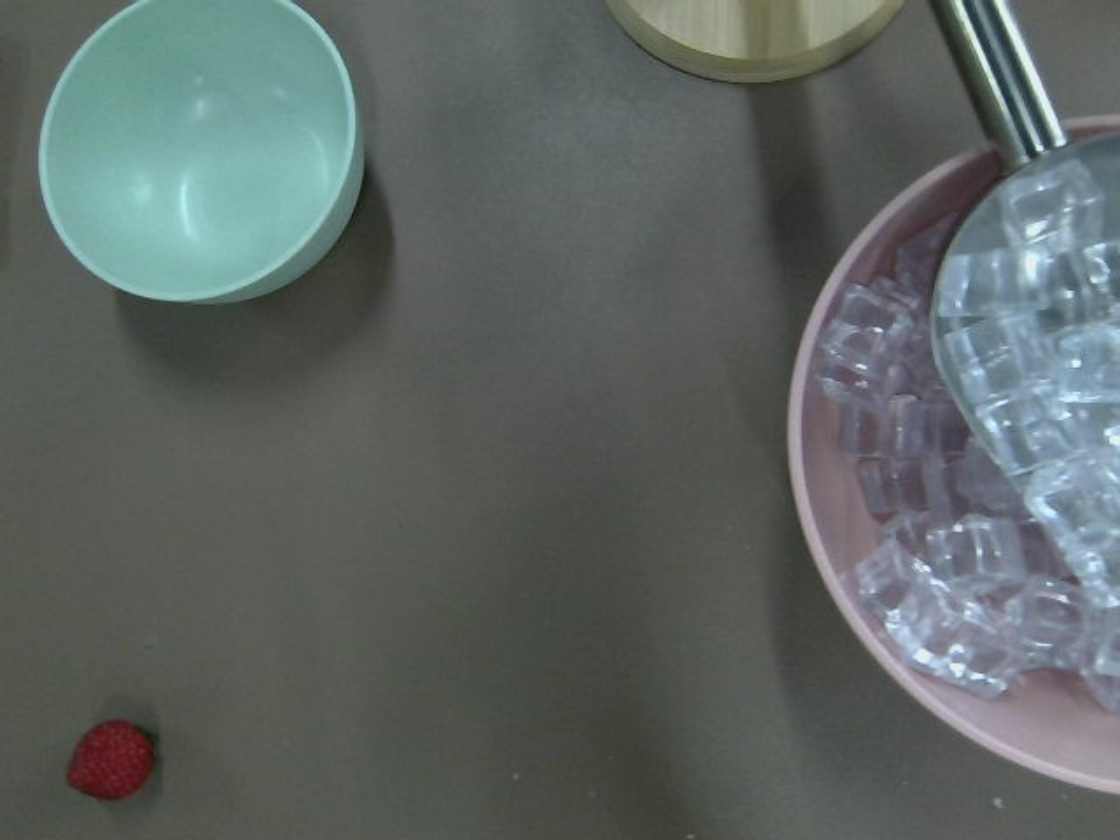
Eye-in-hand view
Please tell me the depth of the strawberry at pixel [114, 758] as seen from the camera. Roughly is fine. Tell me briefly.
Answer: Roughly 33 cm from the viewpoint.
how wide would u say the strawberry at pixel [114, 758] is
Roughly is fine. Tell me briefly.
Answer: 3 cm, roughly.
